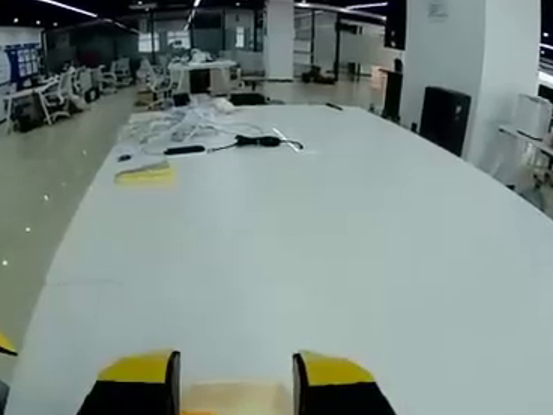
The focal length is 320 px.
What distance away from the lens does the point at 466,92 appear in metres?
2.173

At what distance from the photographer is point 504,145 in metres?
2.295

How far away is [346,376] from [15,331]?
185.9cm

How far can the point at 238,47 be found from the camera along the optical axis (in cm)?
594.7

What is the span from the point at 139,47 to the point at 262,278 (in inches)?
269.07

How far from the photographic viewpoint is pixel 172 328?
13.64 inches

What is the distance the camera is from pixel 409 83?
9.264 ft

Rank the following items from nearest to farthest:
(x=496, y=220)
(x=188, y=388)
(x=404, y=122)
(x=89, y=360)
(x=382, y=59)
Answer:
(x=188, y=388), (x=89, y=360), (x=496, y=220), (x=404, y=122), (x=382, y=59)

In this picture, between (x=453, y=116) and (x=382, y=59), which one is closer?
(x=453, y=116)

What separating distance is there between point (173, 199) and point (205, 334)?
0.357m

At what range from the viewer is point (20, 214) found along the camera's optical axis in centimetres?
211.6

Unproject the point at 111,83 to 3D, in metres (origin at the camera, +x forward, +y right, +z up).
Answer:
(5.816, -3.476, 2.732)

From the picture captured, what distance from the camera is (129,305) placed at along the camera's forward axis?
1.209ft

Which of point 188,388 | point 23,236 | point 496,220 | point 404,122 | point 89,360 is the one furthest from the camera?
point 404,122

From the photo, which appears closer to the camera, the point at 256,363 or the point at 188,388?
the point at 188,388

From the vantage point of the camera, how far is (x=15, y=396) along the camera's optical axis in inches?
8.42

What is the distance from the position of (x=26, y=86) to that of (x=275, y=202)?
6.318 metres

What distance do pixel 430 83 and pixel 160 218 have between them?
2860 mm

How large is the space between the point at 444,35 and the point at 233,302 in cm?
291.1

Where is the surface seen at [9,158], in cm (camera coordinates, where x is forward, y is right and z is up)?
(323.1, -367.6, 72.2)

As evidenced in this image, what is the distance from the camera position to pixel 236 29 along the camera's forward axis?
5.773 metres

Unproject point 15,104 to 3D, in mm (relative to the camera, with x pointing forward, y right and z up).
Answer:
(4048, -4600, 1926)

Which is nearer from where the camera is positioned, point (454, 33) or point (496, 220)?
point (496, 220)
